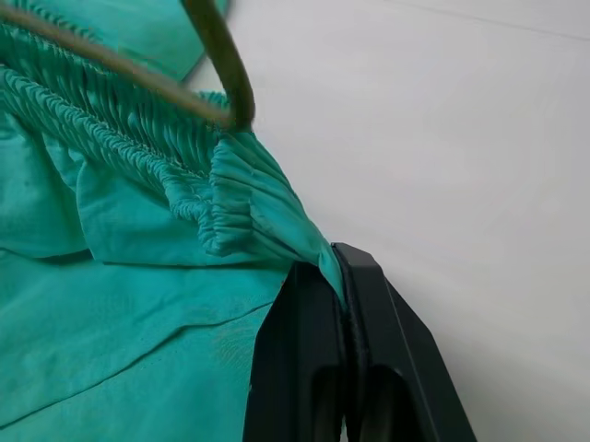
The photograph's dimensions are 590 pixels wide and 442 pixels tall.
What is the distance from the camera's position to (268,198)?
0.078 meters

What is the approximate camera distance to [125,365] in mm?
122

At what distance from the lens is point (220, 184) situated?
0.080 meters

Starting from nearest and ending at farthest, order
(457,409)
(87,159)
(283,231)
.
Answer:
(457,409), (283,231), (87,159)

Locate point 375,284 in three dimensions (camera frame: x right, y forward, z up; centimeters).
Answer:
(1.6, 6.9, -1.2)

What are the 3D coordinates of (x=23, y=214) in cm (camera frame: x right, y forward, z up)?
(-10.4, 14.1, 0.3)

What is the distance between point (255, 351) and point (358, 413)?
0.067 feet

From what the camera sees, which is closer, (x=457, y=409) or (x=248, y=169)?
(x=457, y=409)

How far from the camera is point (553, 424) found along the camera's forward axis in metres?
0.121

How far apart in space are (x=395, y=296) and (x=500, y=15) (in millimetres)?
273

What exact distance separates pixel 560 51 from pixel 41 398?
1.055 feet

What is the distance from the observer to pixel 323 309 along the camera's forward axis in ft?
0.216

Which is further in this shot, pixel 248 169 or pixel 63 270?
pixel 63 270

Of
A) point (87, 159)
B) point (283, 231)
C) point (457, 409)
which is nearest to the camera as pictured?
point (457, 409)

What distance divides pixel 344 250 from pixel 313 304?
0.015 meters

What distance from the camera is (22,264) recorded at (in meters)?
0.148

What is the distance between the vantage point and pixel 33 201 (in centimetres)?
13.9

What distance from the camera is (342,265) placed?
7.4 cm

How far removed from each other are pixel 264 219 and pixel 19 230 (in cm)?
12.0

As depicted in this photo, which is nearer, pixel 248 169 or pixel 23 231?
pixel 248 169

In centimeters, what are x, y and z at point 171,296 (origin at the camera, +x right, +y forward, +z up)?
(-4.1, 12.7, -2.6)

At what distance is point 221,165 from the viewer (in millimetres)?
79

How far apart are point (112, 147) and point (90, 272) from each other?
65 mm
